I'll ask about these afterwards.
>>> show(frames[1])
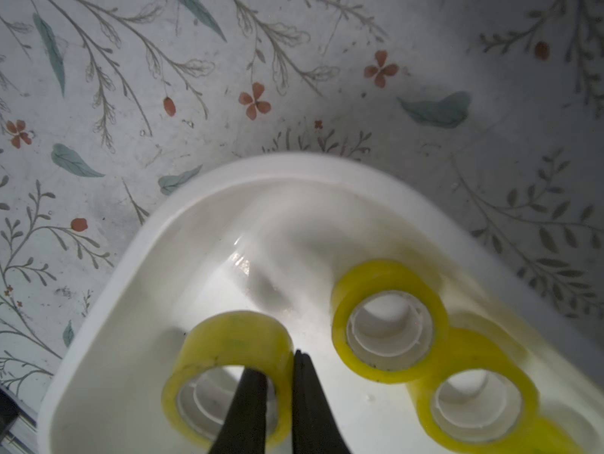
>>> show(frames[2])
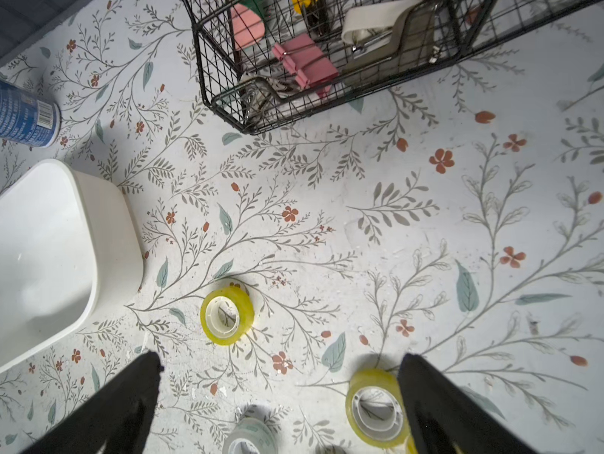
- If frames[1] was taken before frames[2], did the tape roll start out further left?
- No.
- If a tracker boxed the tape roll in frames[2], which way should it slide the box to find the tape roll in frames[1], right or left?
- Right.
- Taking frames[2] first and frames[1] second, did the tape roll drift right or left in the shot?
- Right.
